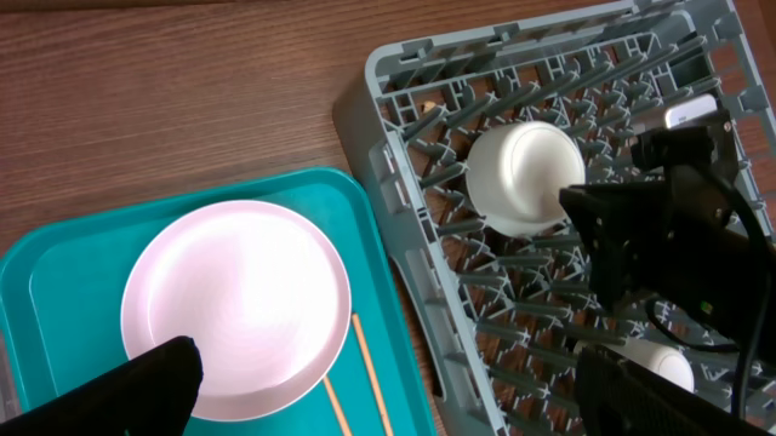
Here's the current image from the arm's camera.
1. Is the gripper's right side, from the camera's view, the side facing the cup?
yes
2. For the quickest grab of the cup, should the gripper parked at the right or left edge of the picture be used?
right
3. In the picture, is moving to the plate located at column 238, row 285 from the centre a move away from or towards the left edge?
towards
